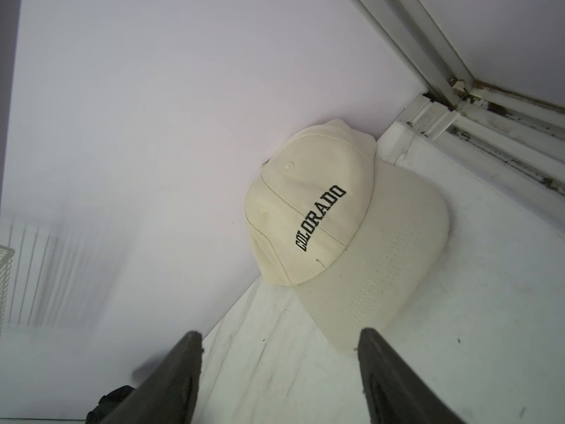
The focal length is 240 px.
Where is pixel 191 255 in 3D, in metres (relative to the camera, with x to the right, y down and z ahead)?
(-0.153, 0.068, 0.400)

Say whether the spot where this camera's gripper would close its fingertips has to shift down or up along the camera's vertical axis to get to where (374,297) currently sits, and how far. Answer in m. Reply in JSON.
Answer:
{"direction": "down", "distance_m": 0.019}

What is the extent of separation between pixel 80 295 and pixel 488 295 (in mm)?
565

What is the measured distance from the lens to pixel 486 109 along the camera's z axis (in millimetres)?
234

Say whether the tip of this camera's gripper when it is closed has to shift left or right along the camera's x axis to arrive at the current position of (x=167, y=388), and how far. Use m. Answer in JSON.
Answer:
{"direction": "left", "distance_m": 0.032}

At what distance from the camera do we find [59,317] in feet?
1.460

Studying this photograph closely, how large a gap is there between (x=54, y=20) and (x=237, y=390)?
1.450 ft

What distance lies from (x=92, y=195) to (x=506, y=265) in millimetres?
429

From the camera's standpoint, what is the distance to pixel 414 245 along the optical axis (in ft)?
0.653

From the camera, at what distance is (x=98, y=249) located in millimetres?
363

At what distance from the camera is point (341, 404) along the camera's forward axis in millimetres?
214

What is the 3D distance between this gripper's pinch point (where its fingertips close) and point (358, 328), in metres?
0.147

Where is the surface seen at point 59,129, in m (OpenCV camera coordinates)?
(-0.247, -0.085, 0.255)

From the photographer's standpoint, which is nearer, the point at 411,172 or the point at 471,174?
the point at 471,174

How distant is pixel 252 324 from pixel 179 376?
32.0 cm

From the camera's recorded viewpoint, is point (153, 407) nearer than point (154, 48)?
Yes

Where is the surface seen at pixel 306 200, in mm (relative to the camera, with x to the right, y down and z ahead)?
(24, -12, 247)

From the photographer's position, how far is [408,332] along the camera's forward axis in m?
0.194

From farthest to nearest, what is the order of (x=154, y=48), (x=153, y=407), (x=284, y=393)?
(x=284, y=393) → (x=154, y=48) → (x=153, y=407)

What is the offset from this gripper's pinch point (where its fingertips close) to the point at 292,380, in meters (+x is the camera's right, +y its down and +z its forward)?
(0.013, 0.126, 0.173)

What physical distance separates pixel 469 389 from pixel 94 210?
424 millimetres

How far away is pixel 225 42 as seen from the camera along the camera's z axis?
0.771 feet

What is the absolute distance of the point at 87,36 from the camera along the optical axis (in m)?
0.214

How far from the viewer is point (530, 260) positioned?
15.1cm

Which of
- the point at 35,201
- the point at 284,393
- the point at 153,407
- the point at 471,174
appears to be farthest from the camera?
the point at 35,201

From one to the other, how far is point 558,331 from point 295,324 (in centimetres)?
22.4

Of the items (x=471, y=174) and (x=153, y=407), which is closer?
(x=153, y=407)
